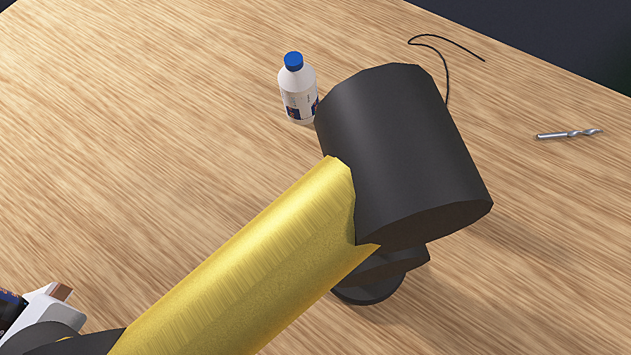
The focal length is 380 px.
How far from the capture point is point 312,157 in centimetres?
68.5

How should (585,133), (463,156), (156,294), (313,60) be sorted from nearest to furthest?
(463,156) → (156,294) → (585,133) → (313,60)

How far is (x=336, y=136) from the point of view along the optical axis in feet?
0.913

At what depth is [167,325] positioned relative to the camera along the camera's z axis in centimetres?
26.3

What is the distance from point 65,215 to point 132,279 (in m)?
0.183

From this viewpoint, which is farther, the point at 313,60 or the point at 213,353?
the point at 313,60

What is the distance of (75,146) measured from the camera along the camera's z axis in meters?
0.732

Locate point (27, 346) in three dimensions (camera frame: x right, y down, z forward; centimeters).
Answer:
(-24.7, 14.5, 33.0)

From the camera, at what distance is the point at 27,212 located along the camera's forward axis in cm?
68.2

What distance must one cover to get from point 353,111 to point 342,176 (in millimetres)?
46

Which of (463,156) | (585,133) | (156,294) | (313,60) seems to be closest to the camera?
(463,156)

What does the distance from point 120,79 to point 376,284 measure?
2.139ft

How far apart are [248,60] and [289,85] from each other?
21.3cm

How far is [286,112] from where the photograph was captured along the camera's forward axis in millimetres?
706

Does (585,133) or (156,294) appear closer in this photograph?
(156,294)

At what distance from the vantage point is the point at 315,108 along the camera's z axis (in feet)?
2.260

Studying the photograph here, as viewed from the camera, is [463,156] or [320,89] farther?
[320,89]

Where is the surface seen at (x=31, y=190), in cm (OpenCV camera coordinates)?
(-51.8, 2.4, 70.0)

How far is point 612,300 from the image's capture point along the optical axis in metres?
0.554

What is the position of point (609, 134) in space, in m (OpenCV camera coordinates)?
(0.506, -0.074, 0.661)

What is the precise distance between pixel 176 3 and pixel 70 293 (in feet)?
2.273

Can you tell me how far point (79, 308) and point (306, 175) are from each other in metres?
0.526

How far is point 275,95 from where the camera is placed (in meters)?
0.746
